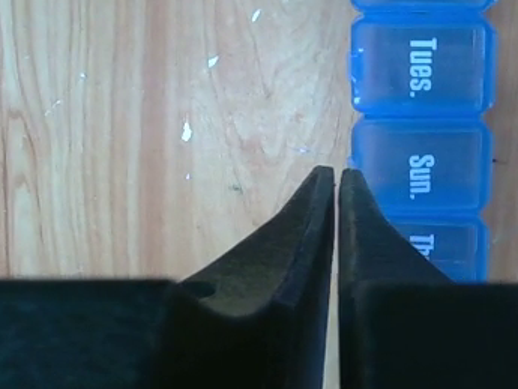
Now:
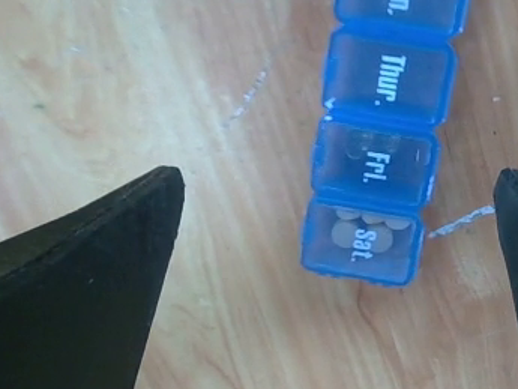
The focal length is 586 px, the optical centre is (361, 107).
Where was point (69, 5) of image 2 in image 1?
[317, 106]
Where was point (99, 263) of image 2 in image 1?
on the gripper
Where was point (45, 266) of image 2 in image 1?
on the gripper
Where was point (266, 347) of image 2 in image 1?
out of view
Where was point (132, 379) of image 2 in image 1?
on the gripper
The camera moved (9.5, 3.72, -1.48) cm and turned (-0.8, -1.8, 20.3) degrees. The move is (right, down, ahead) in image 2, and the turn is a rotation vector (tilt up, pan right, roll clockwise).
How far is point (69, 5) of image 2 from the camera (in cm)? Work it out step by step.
Match in image 1: (317, 106)
Lens distortion: small
Corrected for the turn = (317, 106) rotated by (0.8, 1.8, -20.3) degrees = (336, 110)
Shift in x = 336 - 69 = 267 px
Pixels from centre = 336 - 361 = -25 px
Depth = (focal length * move right - pixels from centre * move ahead) / shift = (586 * 9.5 - (-25) * (-1.48)) / 267 = (5567 - 37) / 267 = 5530 / 267 = 20.7 cm
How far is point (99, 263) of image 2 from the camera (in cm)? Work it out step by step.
Match in image 1: it moves with the camera, so can't triangulate
Depth by eye: about 10.4 cm
